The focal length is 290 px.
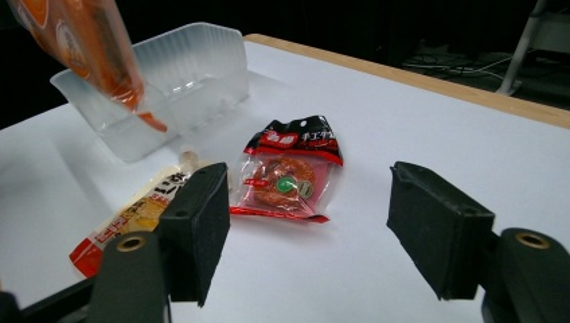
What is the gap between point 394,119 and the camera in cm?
36.8

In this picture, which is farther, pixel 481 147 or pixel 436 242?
pixel 481 147

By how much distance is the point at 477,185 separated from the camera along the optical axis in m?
0.274

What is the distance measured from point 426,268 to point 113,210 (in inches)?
12.74

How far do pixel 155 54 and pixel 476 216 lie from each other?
0.493m

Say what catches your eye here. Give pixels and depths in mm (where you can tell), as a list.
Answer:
- small red packet (289, 178): 282 mm
- clear plastic tray (168, 81)

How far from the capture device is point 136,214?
0.285 metres

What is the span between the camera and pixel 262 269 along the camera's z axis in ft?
0.785

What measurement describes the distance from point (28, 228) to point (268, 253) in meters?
0.266

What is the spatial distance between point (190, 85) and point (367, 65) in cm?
31.8

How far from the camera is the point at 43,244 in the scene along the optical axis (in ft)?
0.953

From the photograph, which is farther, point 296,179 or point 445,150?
point 445,150

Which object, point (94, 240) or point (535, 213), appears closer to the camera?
point (535, 213)

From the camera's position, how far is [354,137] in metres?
0.350

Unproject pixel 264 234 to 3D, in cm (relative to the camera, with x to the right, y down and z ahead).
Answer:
(-1.8, 6.7, 26.5)

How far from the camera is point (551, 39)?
50.77 inches

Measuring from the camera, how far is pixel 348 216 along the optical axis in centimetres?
26.8

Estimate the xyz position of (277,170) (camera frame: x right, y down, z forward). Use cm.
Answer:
(-0.7, 0.9, 29.4)
